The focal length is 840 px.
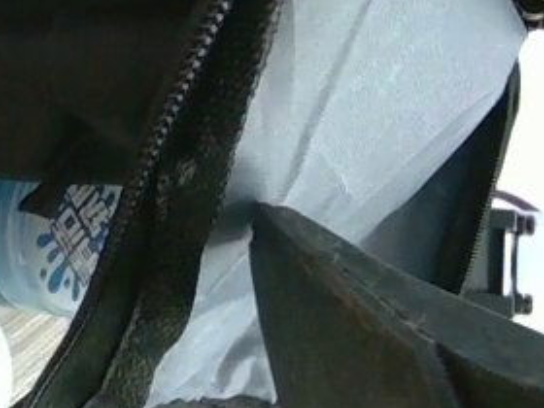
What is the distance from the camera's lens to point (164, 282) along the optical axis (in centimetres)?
14.0

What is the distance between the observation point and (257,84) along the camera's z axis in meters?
0.135

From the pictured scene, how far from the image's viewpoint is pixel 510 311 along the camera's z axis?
1.848 ft

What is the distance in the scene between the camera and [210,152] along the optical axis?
127mm

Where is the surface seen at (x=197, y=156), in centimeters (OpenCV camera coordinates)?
(-1.1, -0.7, 12.8)

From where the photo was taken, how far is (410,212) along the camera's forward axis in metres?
0.325

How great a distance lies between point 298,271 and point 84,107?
2.93 inches

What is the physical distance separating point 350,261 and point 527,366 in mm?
36

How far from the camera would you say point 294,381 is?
0.127m

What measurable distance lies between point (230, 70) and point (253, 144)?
2.6 centimetres

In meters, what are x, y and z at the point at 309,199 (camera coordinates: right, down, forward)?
(0.006, -0.001, 0.173)

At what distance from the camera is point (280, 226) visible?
0.132m

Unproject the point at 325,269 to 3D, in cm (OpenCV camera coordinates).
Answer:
(0.6, 0.8, 11.3)

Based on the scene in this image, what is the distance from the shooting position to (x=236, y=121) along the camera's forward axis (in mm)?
125

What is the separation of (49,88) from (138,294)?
0.061 m

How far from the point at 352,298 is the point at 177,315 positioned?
49mm

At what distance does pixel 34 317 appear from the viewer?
38.3 cm

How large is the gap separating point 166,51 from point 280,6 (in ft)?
0.160
